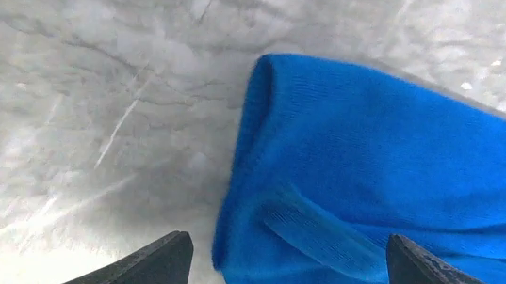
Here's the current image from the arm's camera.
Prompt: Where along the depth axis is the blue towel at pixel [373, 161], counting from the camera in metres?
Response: Roughly 0.208 metres from the viewpoint.

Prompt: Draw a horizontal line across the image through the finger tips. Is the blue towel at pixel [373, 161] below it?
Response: No.

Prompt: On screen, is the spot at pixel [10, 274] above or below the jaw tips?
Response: The spot at pixel [10, 274] appears below the jaw tips in the photo.

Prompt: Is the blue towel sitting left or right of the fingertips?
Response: Going by the photo, right.

